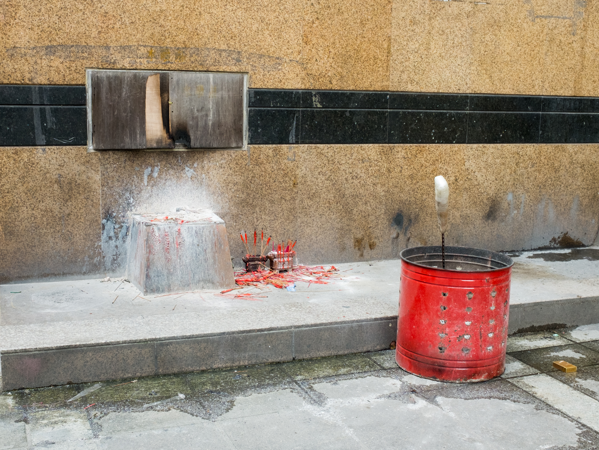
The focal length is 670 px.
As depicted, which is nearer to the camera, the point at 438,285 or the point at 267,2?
the point at 438,285

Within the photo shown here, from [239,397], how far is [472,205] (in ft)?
14.3

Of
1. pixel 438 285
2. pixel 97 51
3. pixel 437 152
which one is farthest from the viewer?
pixel 437 152

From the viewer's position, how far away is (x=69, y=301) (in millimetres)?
5697

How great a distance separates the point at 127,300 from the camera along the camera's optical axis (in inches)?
228

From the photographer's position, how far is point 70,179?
6.31m

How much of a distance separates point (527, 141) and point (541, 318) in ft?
8.95

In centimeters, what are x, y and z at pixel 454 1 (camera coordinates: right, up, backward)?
(172, 247, -741)

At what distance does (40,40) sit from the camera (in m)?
6.01

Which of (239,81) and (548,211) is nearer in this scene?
(239,81)

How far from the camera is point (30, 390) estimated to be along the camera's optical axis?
4.57 metres

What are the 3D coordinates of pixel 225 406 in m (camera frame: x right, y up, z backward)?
(-0.49, -1.20, -4.42)

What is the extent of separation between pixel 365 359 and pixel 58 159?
3377 mm

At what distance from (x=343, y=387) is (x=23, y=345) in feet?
7.34

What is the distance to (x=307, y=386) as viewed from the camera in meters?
4.79

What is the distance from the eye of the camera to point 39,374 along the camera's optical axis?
458cm

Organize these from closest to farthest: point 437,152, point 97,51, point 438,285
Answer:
point 438,285, point 97,51, point 437,152

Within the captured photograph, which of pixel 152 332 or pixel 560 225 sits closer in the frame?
pixel 152 332

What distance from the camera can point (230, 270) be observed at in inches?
246

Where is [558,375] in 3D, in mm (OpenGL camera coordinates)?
(1986, -1155, -5136)

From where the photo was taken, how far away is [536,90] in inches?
314

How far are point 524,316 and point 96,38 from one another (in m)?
4.68

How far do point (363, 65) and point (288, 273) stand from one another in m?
2.36
